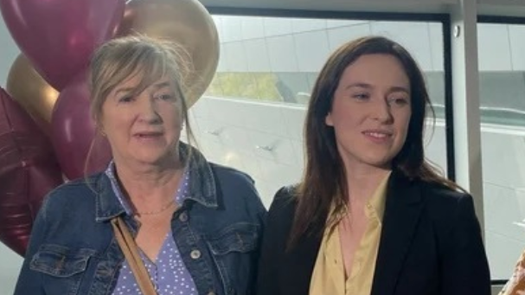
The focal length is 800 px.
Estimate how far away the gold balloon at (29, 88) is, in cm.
197.9
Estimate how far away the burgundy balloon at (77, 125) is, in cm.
183.2
